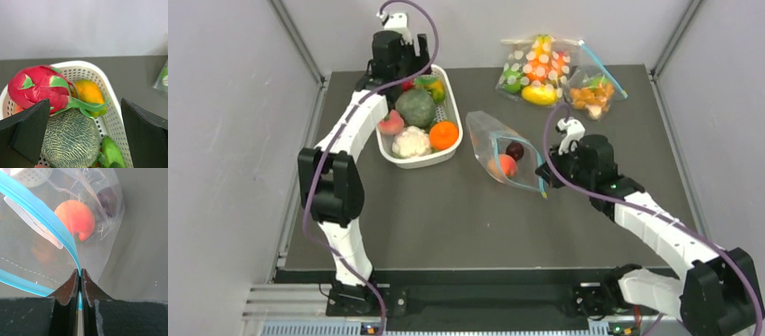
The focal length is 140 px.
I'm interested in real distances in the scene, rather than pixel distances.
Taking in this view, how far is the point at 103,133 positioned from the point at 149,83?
0.690 ft

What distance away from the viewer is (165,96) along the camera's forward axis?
0.405m

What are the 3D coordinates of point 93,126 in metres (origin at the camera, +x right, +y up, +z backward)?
(0.018, -0.078, -0.252)

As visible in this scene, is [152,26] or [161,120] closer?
[161,120]

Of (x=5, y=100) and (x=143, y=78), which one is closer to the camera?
(x=5, y=100)

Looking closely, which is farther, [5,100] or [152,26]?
[152,26]

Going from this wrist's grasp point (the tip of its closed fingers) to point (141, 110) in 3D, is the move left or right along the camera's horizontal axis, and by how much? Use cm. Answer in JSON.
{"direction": "right", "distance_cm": 4.4}

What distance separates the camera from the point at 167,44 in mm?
402

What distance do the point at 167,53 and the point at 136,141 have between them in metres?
0.446

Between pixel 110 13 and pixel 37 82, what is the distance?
20.7cm

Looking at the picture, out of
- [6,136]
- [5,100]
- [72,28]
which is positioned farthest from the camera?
[72,28]

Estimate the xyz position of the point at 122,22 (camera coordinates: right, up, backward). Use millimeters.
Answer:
(89, 141, -312)

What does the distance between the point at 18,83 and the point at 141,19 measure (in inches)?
11.55

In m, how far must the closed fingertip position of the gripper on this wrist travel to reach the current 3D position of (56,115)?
0.135

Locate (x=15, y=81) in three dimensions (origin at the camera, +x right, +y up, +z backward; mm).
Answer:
(-118, 5, -235)

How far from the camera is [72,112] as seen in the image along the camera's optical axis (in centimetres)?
26.7

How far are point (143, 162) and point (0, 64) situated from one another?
435 mm

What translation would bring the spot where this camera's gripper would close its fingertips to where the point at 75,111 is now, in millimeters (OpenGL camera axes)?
(-19, -34, -122)

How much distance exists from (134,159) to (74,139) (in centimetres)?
13.7

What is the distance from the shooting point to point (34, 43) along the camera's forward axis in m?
0.355

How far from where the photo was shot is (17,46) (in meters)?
0.357

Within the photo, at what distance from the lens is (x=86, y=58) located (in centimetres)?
43.2

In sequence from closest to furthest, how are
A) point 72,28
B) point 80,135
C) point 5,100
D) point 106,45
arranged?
point 80,135 < point 5,100 < point 72,28 < point 106,45

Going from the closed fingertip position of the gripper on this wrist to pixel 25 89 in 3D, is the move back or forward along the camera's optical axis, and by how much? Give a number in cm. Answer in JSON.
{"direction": "forward", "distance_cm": 7.4}

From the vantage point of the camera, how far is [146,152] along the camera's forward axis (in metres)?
0.086

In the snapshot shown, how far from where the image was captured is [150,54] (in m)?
0.449

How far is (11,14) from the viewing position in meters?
0.267
